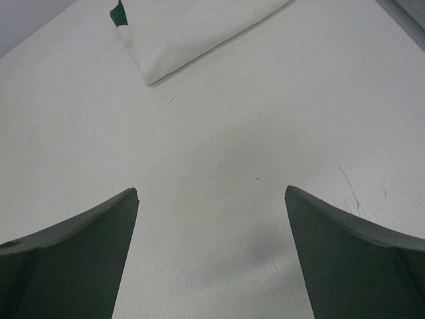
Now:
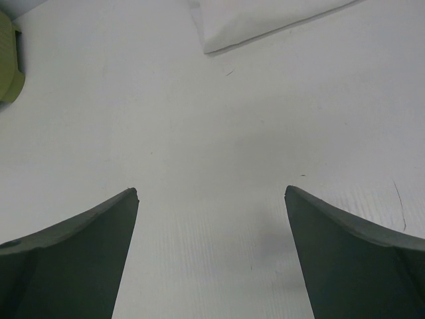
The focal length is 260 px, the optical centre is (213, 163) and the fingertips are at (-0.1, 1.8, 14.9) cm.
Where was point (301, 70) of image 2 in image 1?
[237, 83]
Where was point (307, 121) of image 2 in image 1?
[251, 127]
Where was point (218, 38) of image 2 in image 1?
[155, 69]
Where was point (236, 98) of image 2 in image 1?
[183, 120]
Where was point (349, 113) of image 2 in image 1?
[286, 113]
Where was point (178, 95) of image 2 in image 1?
[129, 128]
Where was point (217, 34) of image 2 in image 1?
[153, 65]
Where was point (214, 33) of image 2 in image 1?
[150, 65]
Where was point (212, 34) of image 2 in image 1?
[149, 67]
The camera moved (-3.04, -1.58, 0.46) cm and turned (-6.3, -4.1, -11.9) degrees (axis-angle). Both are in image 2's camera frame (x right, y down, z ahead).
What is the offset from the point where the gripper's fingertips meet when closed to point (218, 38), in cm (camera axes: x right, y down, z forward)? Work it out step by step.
Match in image 1: (155, 69)
Lens distortion: small
Corrected for the turn = (155, 69) rotated by (6.3, 4.1, 11.9) degrees = (196, 28)
Disparity in x = 196 − 218 = -22 px
Pixels from centre = 196 − 213 = -17 px
Depth = (focal length × move right − pixels from centre × move ahead) ÷ disparity = (260 × (-3.04) − (-17) × 0.46) ÷ (-22) = (-790.4 − (-7.82)) ÷ (-22) = -782.58 ÷ (-22) = 35.6 cm
Right of the camera = (x − centre x) × depth ÷ focal length = (218 − 213) × 35.6 ÷ 260 = 0.7 cm
Down from the camera = (y − centre y) × depth ÷ focal length = (38 − 163) × 35.6 ÷ 260 = -17.1 cm
Offset = (right, down, depth) − fingertips = (0.7, -17.1, 35.6) − (-0.1, 1.8, 14.9) = (0.8, -18.9, 20.7) cm
Is that point where the fingertips would close? no
